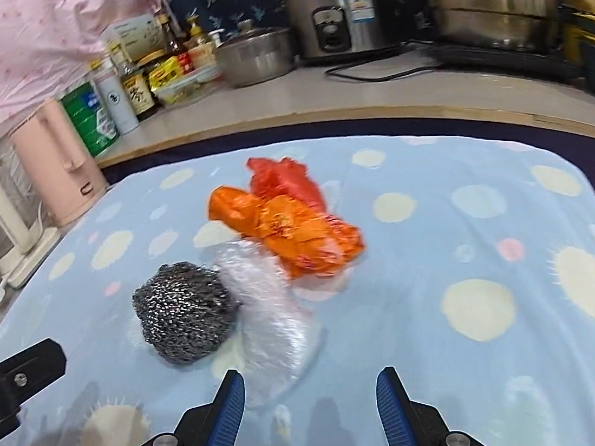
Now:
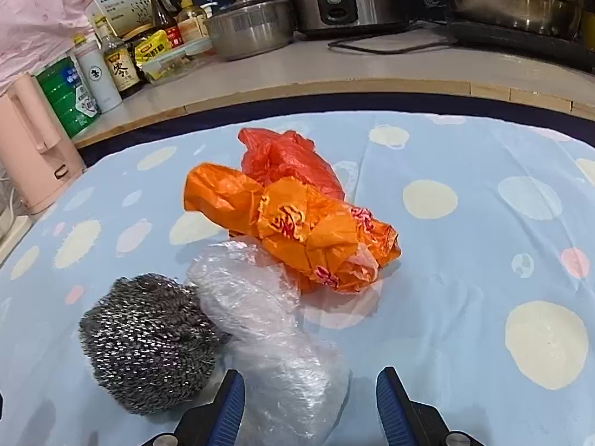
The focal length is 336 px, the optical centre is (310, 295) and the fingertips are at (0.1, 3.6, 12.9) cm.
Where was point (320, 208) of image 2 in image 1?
[304, 215]
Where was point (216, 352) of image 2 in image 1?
[231, 316]
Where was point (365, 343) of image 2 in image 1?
[337, 311]
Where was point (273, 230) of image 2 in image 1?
[271, 231]
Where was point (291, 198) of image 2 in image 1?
[283, 209]
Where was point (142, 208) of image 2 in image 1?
[168, 220]
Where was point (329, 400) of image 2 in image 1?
[308, 341]
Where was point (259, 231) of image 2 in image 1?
[261, 233]
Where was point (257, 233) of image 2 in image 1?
[260, 234]
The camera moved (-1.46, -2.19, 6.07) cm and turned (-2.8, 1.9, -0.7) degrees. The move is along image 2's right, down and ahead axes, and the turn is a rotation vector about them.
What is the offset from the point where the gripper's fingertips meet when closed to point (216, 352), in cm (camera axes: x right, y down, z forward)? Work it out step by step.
Same point in image 1: (231, 316)
Lens distortion: small
Corrected for the turn = (231, 316) rotated by (2.8, -1.9, 0.7) degrees = (219, 299)
Shift in y = 299 − 352 = -53 px
Pixels from centre = 299 − 295 = 4 px
Depth = (focal length × move down − pixels from centre × move ahead) / shift = (336 × (-2.19) − 4 × 6.07) / (-53) = (-735.84 − 24.28) / (-53) = -760.12 / (-53) = 14.3 cm
Right of the camera = (x − centre x) × depth / focal length = (216 − 310) × 14.3 / 336 = -4.0 cm
Down from the camera = (y − centre y) × depth / focal length = (352 − 295) × 14.3 / 336 = 2.4 cm
Offset = (right, down, depth) − fingertips = (-4.0, 2.4, 14.3) − (0.1, 3.6, 12.9) = (-4.1, -1.2, 1.4) cm
Between the fingers? no
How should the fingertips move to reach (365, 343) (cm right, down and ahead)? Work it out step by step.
Same point in image 1: (337, 311)
Lens distortion: small
Corrected for the turn = (337, 311) rotated by (2.8, -1.9, 0.7) degrees = (326, 295)
Shift in y = 295 − 343 = -48 px
Pixels from centre = 295 − 295 = 0 px
Depth = (focal length × move down − pixels from centre × move ahead) / shift = (336 × (-2.19) − 0 × 6.07) / (-48) = (-735.84 − 0) / (-48) = -735.84 / (-48) = 15.3 cm
Right of the camera = (x − centre x) × depth / focal length = (365 − 310) × 15.3 / 336 = 2.5 cm
Down from the camera = (y − centre y) × depth / focal length = (343 − 295) × 15.3 / 336 = 2.2 cm
Offset = (right, down, depth) − fingertips = (2.5, 2.2, 15.3) − (0.1, 3.6, 12.9) = (2.4, -1.4, 2.4) cm
Between the fingers? no
